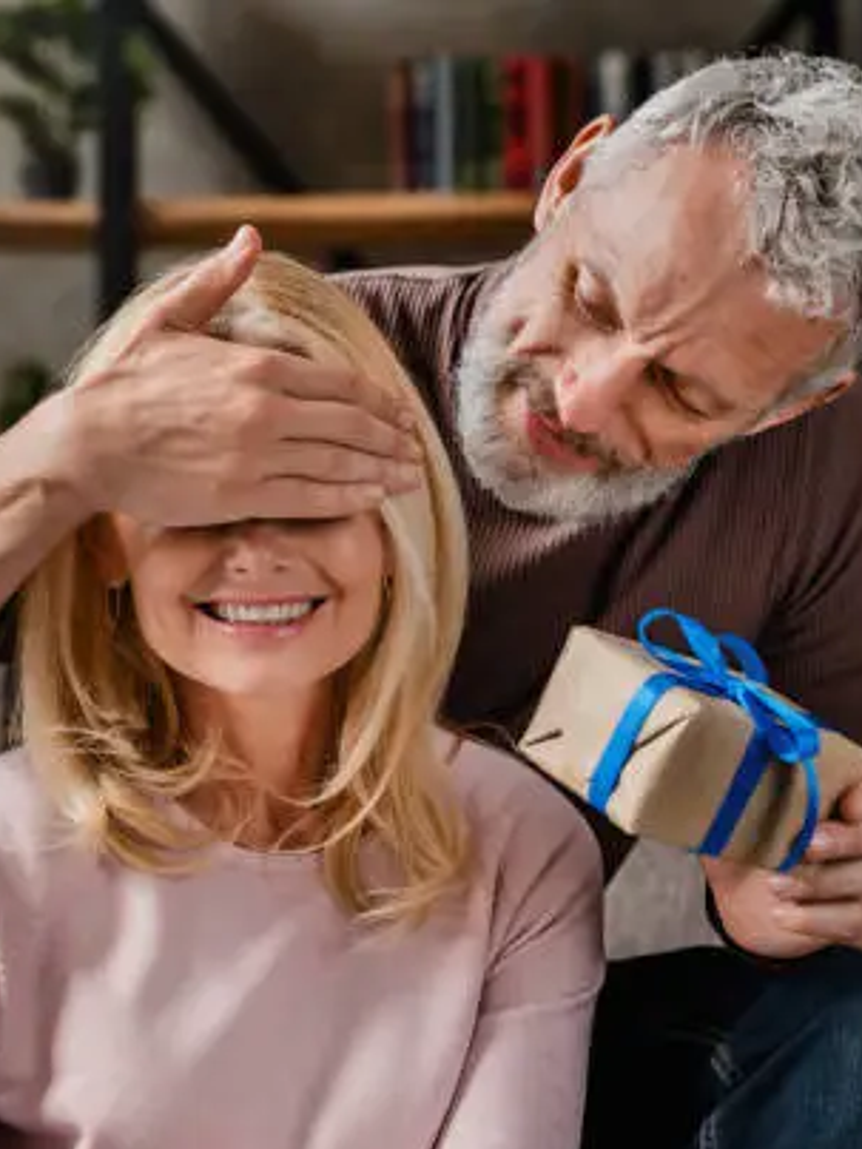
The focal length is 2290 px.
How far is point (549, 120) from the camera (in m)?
3.238
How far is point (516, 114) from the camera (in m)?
3.244
